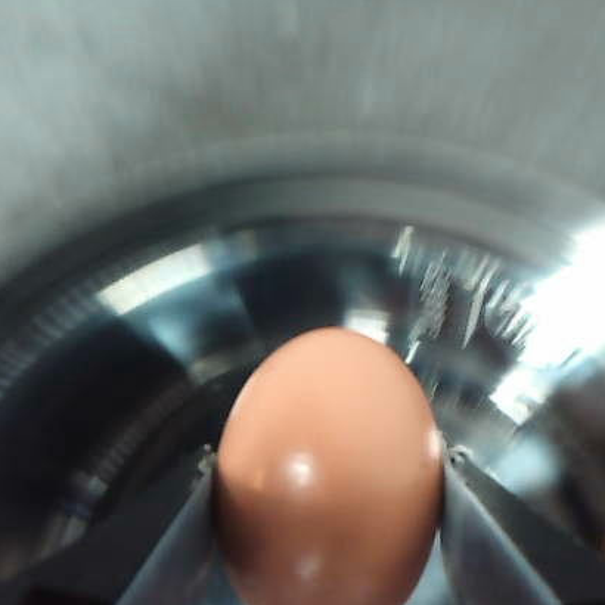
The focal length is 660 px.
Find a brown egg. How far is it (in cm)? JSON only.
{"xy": [329, 469], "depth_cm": 10.5}
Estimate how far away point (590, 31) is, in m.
0.353
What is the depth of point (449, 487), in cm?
11.7
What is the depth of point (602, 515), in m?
0.188
